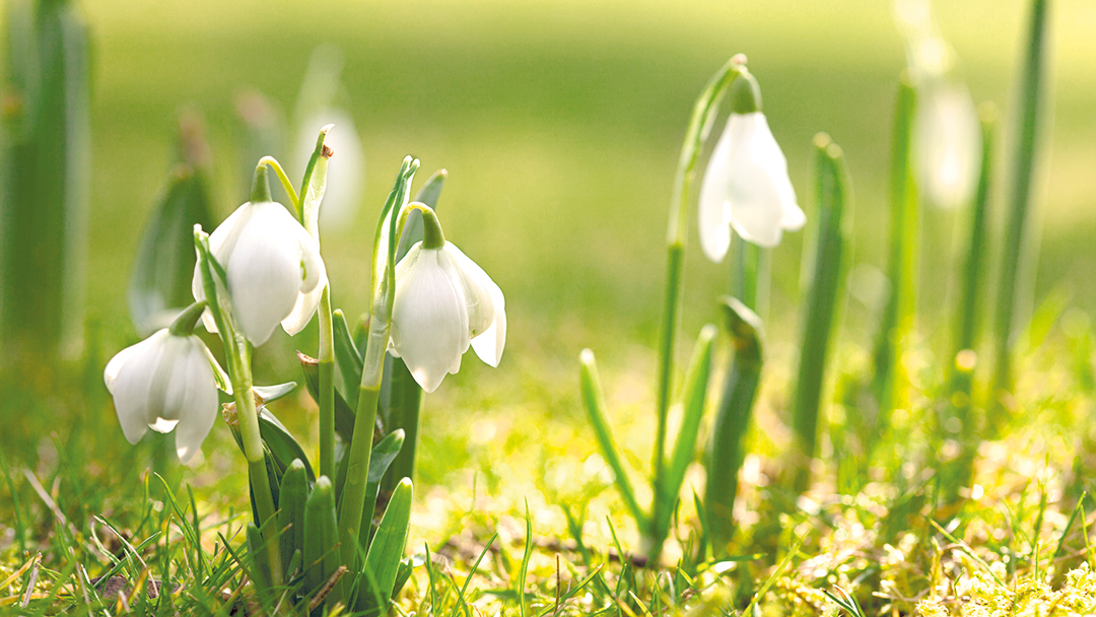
Looking at the picture, what's the actual width of the white snowdrop petal at [264, 272]? Reply in plain English.
Answer:
About 1 centimetre.
Find which of the curved stem at [680, 236] and the drooping white flower at [443, 314] lies farther from the camera. Reply in plain English.
Answer:
It's the curved stem.
What is the distance between the camera and the narrow green leaf at [821, 298]? Reply in plain English.
Answer:
Around 25 centimetres.
What's the end-to-end length of the white snowdrop petal at [264, 272]? Reply in plain English.
Answer:
2 centimetres, roughly.
The length of the narrow green leaf at [821, 298] is what? Reply in plain English.
Answer:
Around 7 centimetres, longest side.
is the drooping white flower at [443, 314] thinner than 3.6 centimetres across
True or false?
Answer:
True
